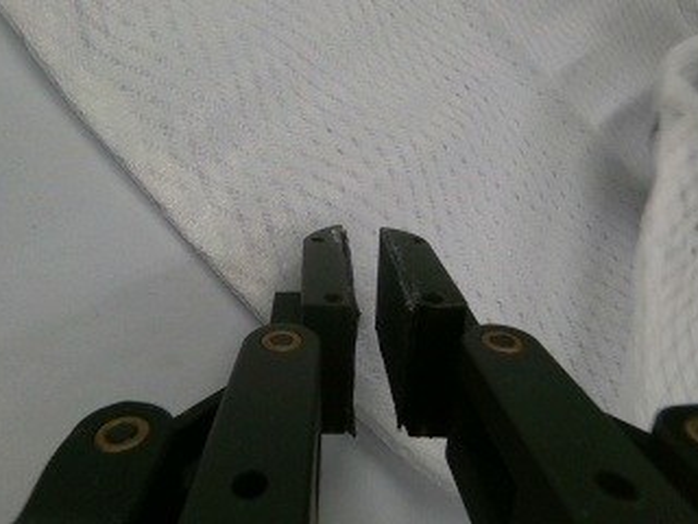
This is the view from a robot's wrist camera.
**Question:** farther from camera: the spot at pixel <173, 378> than the spot at pixel <358, 158>?
**Answer:** No

**Question:** farther from camera: the spot at pixel <472, 409> than the spot at pixel <515, 158>?
**Answer:** No

**Question:** farther from camera: the spot at pixel <511, 394> than the spot at pixel <653, 387>?
**Answer:** No

